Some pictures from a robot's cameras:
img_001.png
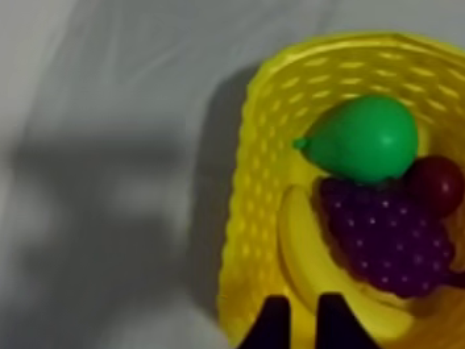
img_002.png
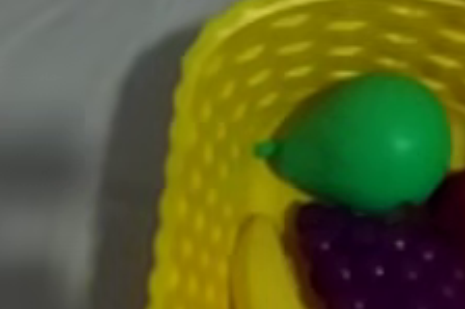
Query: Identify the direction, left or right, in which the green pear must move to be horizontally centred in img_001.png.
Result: Left
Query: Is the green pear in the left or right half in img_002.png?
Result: Right
